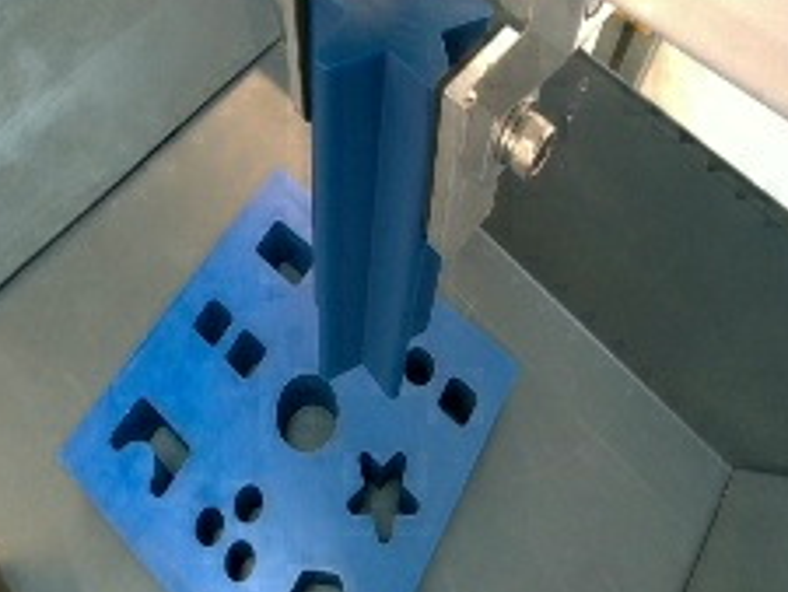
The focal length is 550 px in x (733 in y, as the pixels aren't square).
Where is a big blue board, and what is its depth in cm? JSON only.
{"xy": [253, 488], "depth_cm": 36.1}
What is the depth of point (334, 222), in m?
0.14
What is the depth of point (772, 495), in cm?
38.1
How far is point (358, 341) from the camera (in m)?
0.18
